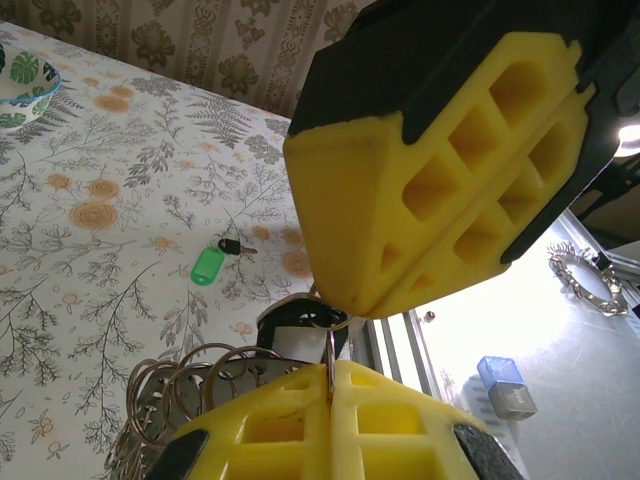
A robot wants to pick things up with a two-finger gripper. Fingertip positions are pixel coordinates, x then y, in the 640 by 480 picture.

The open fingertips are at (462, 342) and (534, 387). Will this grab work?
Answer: No

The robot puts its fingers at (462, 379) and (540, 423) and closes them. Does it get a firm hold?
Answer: Yes

